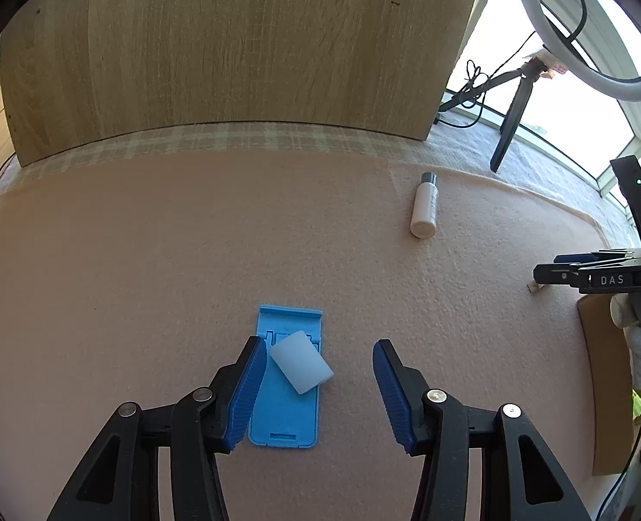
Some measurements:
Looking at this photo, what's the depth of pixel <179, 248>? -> around 17 centimeters
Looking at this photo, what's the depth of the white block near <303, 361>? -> around 14 centimeters
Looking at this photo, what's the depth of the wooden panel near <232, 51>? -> around 19 centimeters
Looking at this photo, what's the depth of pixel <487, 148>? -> around 36 centimeters
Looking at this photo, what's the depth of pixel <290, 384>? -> around 14 centimeters
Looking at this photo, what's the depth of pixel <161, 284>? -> around 16 centimeters
